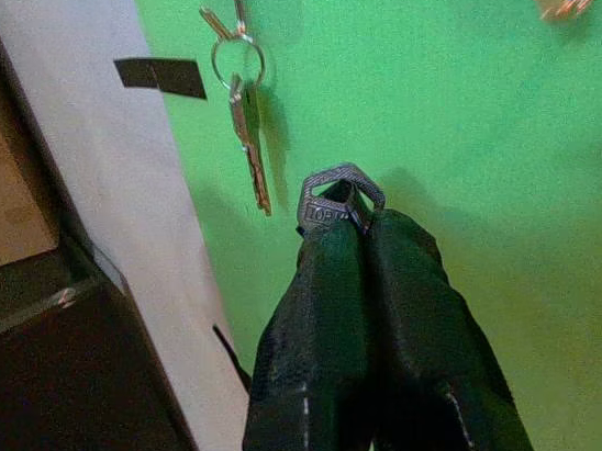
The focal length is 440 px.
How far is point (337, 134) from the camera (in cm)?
13.1
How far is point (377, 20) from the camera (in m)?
0.105
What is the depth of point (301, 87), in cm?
13.6
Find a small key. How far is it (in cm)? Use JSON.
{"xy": [242, 92], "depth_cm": 13.8}
